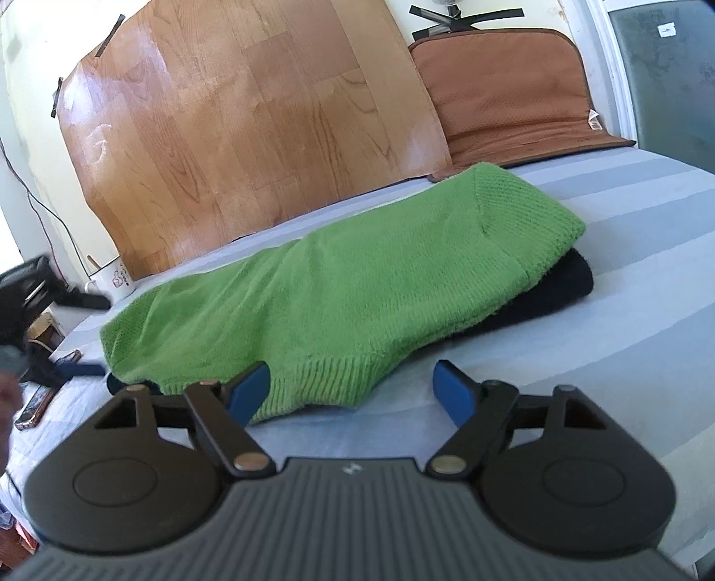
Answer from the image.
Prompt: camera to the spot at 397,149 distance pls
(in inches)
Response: around 19.1 inches

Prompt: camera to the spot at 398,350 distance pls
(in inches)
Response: around 5.8 inches

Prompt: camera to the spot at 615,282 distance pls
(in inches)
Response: around 5.7 inches

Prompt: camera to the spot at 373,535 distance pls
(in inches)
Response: around 1.5 inches

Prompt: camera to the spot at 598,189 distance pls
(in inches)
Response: around 9.5 inches

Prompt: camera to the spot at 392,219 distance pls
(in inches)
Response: around 8.6 inches

